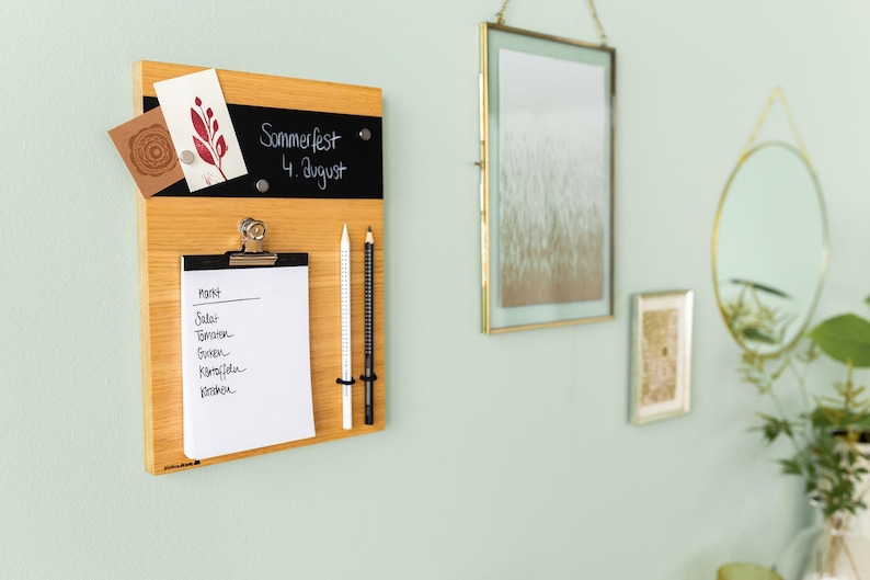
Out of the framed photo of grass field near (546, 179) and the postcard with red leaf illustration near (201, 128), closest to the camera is the postcard with red leaf illustration.
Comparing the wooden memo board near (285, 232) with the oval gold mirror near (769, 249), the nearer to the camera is the wooden memo board.
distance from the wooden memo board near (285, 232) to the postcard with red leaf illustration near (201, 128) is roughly 11.1 cm
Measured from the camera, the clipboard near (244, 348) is 100.5 cm away.
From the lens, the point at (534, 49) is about 119.8 cm away.
